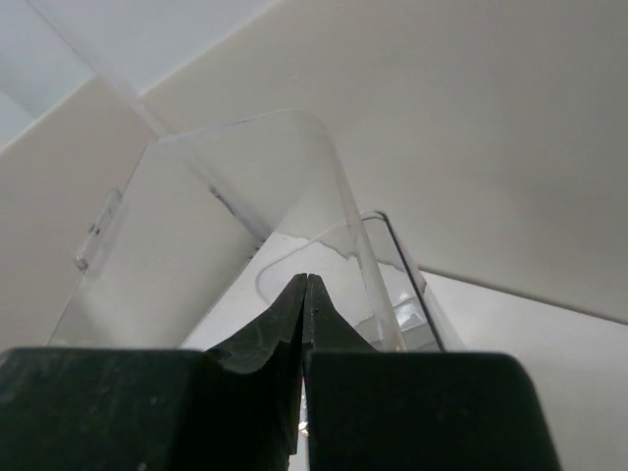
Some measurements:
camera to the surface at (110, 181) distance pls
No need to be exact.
85 centimeters
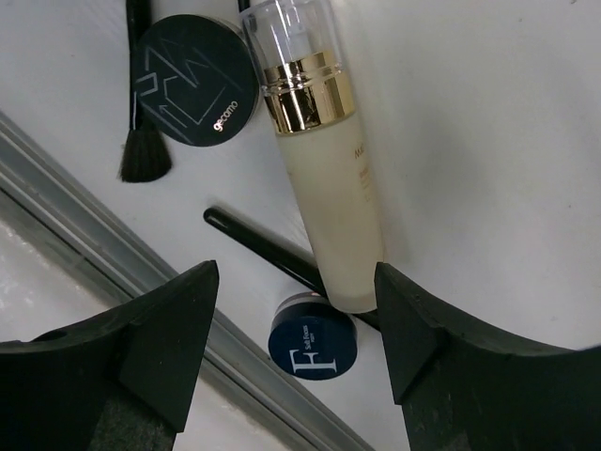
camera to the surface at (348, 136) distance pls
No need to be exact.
18 centimeters
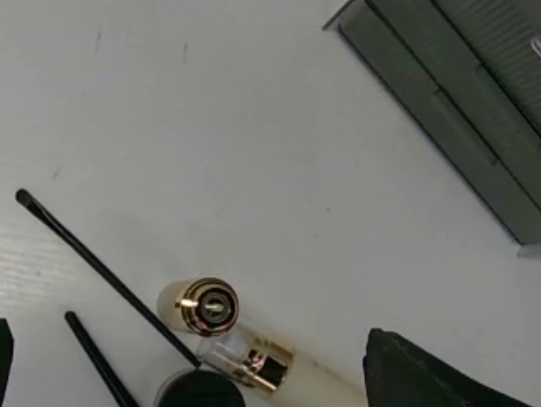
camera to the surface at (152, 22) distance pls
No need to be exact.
50 centimeters
